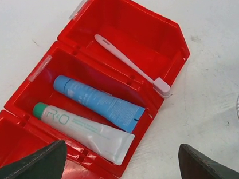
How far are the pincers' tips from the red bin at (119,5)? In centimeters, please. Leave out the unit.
29.2

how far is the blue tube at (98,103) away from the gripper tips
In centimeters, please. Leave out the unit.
19.7

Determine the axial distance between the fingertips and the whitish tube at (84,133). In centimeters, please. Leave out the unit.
10.9

